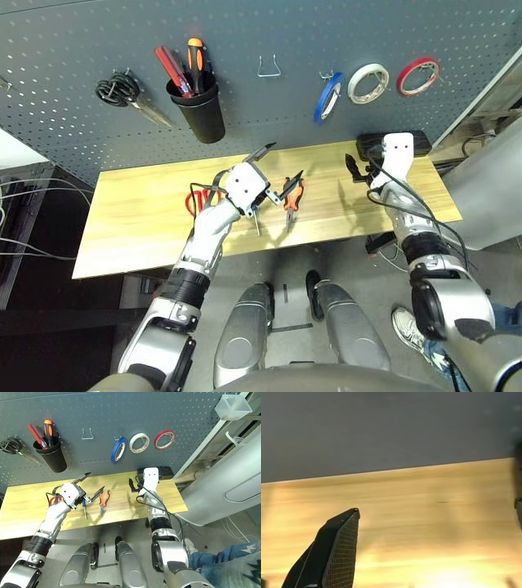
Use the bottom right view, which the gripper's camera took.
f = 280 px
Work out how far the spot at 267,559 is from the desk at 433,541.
0.155 m

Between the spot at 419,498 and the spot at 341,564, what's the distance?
0.173 m

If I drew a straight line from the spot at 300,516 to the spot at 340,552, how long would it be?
0.199 m

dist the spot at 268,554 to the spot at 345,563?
0.196 m

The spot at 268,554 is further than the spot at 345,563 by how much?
0.168 m

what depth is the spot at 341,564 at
0.101 m

